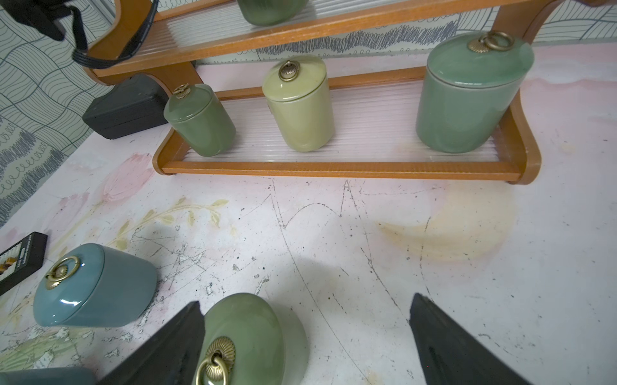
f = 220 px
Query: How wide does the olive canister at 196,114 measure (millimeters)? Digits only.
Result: 70
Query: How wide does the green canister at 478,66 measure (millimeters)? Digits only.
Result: 82
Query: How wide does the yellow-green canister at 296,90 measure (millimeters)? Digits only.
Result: 74
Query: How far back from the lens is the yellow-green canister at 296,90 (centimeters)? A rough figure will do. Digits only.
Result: 23
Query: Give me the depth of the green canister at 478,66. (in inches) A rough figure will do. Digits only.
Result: 7
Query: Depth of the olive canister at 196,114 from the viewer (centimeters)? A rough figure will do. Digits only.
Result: 29
